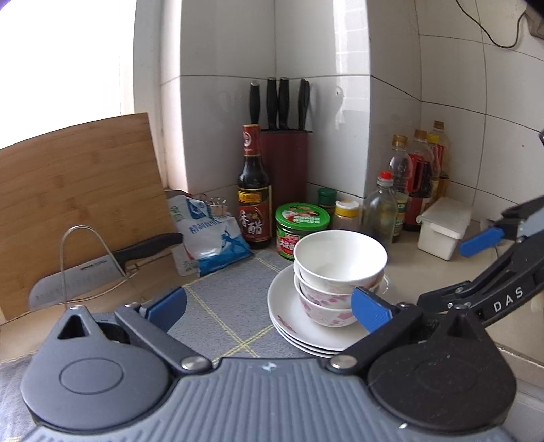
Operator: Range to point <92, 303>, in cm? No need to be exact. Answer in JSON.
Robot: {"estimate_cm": 35}
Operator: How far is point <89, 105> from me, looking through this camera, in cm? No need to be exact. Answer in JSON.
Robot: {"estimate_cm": 43}
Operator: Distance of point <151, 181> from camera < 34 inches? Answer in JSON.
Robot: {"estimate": true}
